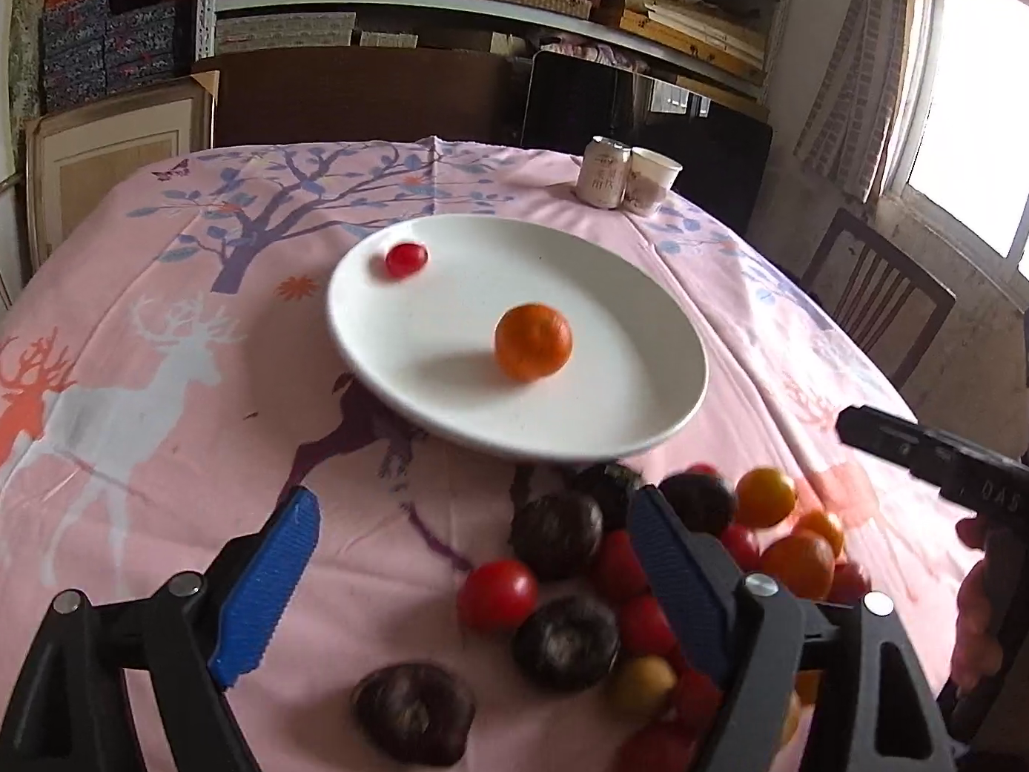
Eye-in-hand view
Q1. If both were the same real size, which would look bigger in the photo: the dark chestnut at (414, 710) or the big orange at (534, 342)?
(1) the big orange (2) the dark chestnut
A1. 2

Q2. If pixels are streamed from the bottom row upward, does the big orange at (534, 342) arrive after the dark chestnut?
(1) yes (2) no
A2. 1

